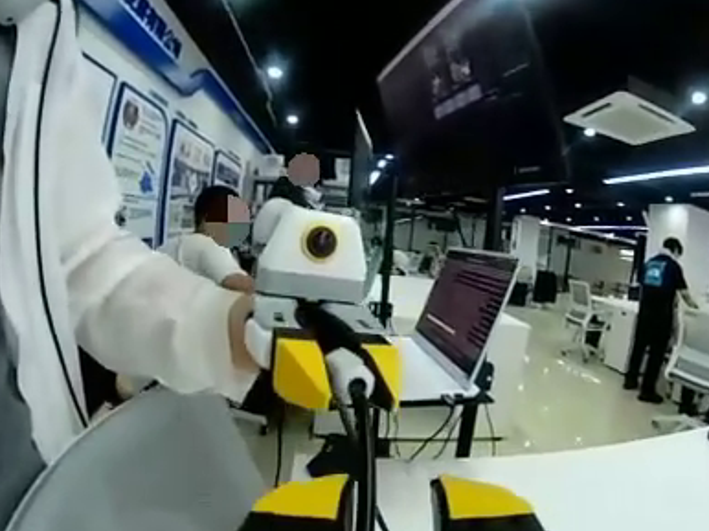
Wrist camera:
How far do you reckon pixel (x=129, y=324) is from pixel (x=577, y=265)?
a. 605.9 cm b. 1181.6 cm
a
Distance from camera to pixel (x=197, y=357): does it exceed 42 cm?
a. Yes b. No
b
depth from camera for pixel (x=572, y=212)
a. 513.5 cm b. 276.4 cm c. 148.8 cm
a
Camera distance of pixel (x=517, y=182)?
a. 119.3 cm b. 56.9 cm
b
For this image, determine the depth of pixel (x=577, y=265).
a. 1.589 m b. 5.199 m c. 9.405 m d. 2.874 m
b
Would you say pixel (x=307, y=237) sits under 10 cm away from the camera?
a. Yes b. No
b
